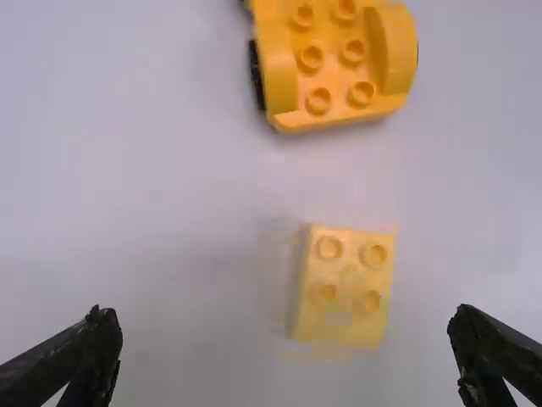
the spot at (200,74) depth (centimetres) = 14.1
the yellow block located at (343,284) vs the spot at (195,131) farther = spot at (195,131)
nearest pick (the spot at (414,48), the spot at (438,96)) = spot at (414,48)
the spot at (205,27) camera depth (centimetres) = 14.3
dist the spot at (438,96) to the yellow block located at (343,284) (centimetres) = 9.5
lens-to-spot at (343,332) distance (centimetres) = 12.1
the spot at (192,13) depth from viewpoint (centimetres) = 14.3
